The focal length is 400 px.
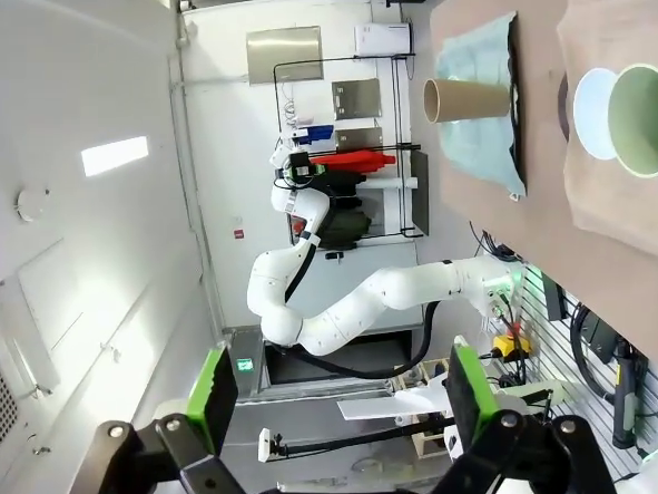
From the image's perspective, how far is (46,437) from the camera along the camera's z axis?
1.339m

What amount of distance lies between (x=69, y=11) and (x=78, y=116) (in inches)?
24.46

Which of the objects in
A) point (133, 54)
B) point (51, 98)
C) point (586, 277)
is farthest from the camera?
point (133, 54)

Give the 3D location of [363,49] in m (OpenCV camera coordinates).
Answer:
(0.347, -2.013, 3.781)

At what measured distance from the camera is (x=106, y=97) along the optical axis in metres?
2.246

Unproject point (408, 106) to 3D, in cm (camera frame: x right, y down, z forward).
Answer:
(84.3, -150.5, 409.5)

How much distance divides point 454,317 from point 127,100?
10.849 feet

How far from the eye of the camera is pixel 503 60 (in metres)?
0.674

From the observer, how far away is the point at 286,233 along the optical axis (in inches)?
175.28

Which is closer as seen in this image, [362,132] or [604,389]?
[604,389]

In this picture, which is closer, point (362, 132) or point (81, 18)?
point (81, 18)

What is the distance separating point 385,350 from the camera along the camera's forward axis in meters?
5.227

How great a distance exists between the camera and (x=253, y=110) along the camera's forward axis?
13.037 feet

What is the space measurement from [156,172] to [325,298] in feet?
7.653

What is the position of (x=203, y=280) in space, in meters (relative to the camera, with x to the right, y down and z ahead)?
(-1.406, 0.371, 4.353)

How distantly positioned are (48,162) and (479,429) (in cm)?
215.5

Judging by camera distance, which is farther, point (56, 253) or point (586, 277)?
point (56, 253)

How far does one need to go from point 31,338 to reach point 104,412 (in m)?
0.735

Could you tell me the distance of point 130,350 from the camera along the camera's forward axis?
2.403 m

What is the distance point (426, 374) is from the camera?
11.477ft

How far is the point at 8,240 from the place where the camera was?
1314 mm

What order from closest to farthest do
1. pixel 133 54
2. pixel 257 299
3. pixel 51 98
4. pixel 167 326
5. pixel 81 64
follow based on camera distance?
pixel 257 299, pixel 51 98, pixel 81 64, pixel 133 54, pixel 167 326

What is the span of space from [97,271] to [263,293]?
5.086 feet
